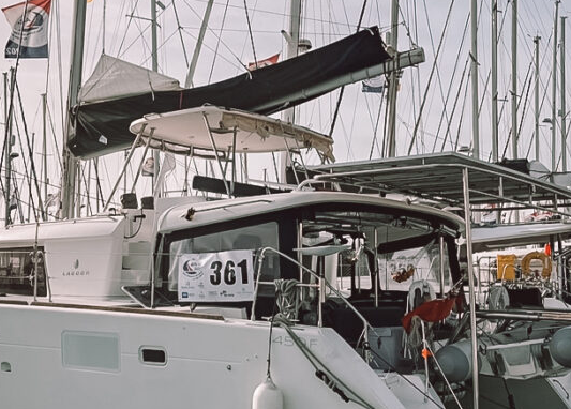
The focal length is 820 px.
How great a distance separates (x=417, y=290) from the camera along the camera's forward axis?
348 inches

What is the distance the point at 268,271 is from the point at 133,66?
13.6 ft

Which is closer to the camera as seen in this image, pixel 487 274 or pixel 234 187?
pixel 234 187

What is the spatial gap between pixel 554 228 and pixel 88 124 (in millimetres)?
8777

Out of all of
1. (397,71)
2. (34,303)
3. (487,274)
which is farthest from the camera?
(487,274)

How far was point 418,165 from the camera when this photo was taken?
734 cm

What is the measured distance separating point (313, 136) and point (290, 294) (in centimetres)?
347

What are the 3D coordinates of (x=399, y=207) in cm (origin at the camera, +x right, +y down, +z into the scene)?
(110, 2, 831)

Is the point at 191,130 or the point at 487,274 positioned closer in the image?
the point at 191,130

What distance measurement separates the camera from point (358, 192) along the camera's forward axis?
922 cm

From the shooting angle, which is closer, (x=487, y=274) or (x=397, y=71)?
(x=397, y=71)

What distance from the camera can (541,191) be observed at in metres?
8.70

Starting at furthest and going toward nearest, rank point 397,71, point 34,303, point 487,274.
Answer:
point 487,274 → point 397,71 → point 34,303

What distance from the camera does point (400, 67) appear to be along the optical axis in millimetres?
10209

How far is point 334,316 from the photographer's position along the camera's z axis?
7773mm

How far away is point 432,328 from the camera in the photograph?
865 centimetres

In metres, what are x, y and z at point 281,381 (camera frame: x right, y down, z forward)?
(-0.04, 1.47, 6.92)

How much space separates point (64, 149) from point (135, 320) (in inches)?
143

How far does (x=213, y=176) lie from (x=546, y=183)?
4287 millimetres

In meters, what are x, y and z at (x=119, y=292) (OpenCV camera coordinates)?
(-1.78, 0.95, 8.71)

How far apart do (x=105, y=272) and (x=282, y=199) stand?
2.39 meters

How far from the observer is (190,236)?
819 cm

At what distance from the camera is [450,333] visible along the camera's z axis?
30.0 ft
